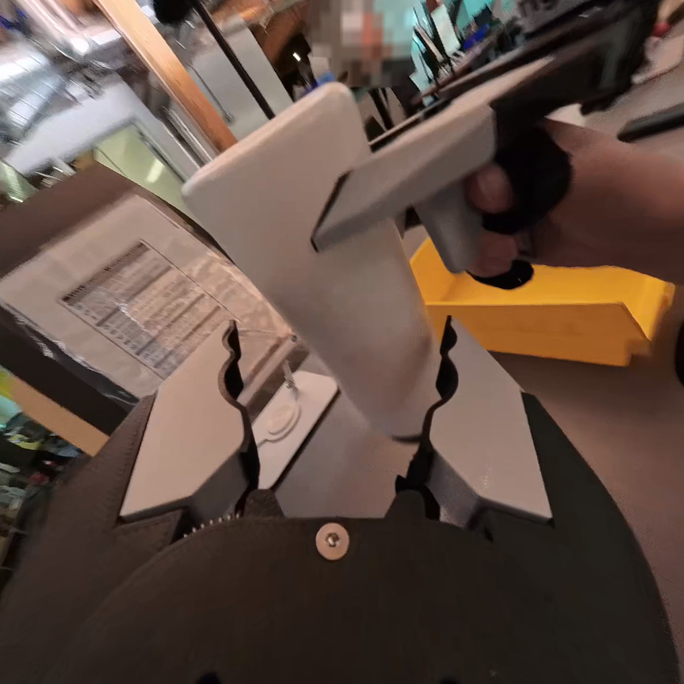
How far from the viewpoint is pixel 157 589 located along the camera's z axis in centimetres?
4.5

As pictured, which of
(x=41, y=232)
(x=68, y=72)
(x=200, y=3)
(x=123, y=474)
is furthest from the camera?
(x=68, y=72)

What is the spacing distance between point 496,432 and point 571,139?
143mm

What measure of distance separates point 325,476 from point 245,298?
288mm

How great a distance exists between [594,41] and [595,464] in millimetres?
295

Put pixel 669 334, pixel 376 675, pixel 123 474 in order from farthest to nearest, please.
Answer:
pixel 669 334 → pixel 123 474 → pixel 376 675

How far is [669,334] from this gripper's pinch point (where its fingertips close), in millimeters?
355

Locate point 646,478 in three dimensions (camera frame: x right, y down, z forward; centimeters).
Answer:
(24.1, 10.8, 22.7)

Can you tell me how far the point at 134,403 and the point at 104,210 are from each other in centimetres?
26.6

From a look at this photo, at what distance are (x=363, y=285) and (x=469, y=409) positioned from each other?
6.0 cm

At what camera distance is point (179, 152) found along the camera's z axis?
3.535 m

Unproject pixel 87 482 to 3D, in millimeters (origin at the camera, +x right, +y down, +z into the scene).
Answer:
(-56, 31, 64)

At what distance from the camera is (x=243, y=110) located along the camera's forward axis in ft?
14.970

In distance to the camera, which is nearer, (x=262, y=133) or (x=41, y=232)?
(x=262, y=133)

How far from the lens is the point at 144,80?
3327mm

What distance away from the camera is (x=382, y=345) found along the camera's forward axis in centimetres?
13.1

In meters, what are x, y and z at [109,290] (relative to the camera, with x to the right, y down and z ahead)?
(-0.301, -0.066, 0.371)

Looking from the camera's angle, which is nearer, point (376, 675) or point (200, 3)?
point (376, 675)

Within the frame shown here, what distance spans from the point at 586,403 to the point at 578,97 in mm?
293

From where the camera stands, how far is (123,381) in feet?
1.182

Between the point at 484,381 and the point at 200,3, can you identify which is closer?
the point at 484,381

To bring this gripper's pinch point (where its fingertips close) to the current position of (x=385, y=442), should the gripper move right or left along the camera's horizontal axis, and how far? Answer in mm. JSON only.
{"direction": "right", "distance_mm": 60}

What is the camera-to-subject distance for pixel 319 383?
1.849ft

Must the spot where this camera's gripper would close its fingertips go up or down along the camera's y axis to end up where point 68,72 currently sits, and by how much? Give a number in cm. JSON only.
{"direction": "up", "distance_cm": 231.0}

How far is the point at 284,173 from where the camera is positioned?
0.294 feet

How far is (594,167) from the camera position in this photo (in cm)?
12.9

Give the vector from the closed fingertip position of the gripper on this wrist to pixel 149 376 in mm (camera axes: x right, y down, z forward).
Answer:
(-250, 59, 220)
